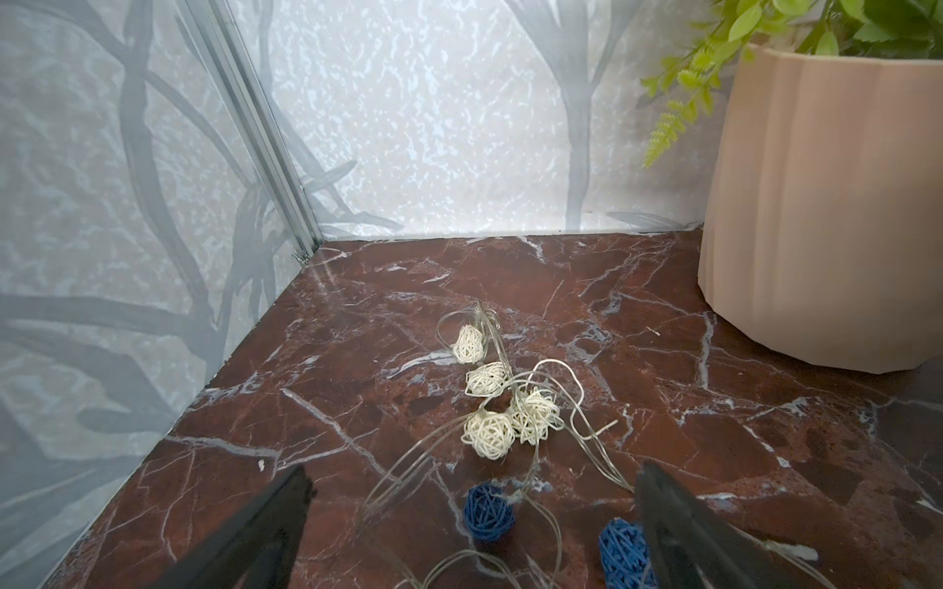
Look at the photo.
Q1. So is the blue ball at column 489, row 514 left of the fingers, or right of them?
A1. right

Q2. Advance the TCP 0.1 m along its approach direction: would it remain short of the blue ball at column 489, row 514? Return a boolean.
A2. False

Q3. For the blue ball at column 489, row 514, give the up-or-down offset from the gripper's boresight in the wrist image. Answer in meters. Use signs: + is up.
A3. -0.091

